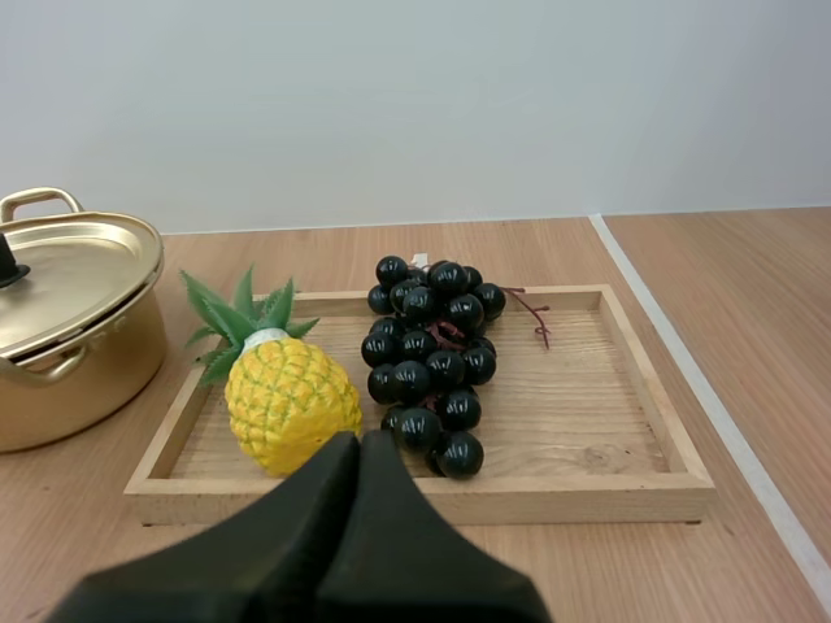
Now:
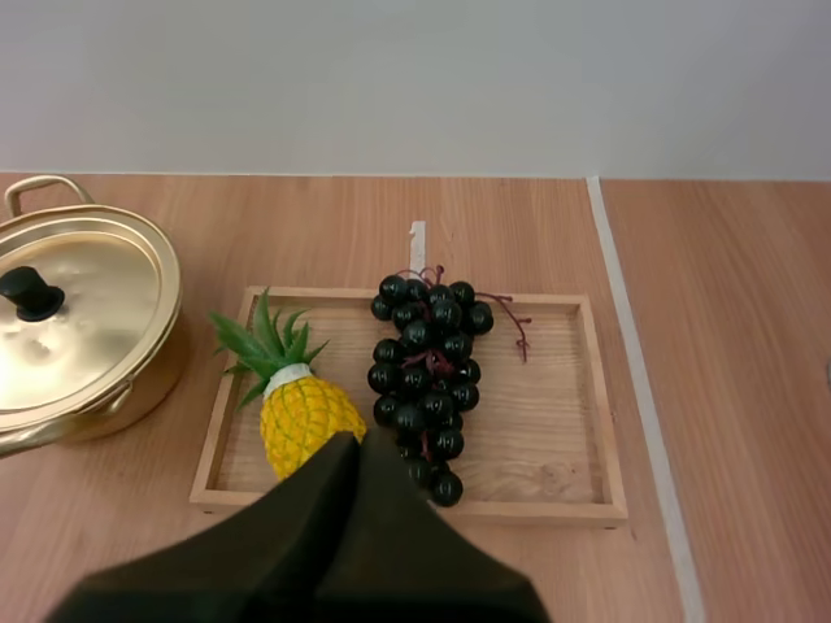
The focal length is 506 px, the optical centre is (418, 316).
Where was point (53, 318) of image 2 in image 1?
[9, 288]
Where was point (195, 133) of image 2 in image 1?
[202, 185]
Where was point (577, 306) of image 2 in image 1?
[598, 295]
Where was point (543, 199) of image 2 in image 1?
[547, 232]
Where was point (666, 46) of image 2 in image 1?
[641, 67]
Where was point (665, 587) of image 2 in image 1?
[798, 597]
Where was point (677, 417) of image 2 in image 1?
[744, 399]
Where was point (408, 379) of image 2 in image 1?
[409, 346]
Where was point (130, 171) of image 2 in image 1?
hidden
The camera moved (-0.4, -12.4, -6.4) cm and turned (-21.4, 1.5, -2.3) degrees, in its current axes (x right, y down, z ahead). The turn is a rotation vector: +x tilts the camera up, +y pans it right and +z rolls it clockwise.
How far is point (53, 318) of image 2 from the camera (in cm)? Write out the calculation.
Same point in image 1: (9, 288)
Lens distortion: small
Without the rotation = (9, 288) rotated by (21.4, -1.5, 2.3) degrees = (-53, 62)
Disparity in y = 62 − 318 = -256 px
Pixels from centre = 62 − 316 = -254 px
Depth = (focal length × move down − pixels from centre × move ahead) / disparity = (506 × (-12.4) − (-254) × (-6.4)) / (-256) = (-6274.4 − 1625.6) / (-256) = -7900 / (-256) = 30.9 cm
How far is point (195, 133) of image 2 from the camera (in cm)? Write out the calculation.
Same point in image 1: (202, 185)
Lens distortion: small
Without the rotation = (202, 185) rotated by (21.4, -1.5, 2.3) degrees = (151, -66)
Disparity in y = -66 − 133 = -199 px
Pixels from centre = -66 − 316 = -382 px
Depth = (focal length × move down − pixels from centre × move ahead) / disparity = (506 × (-12.4) − (-382) × (-6.4)) / (-199) = (-6274.4 − 2444.8) / (-199) = -8719.2 / (-199) = 43.8 cm
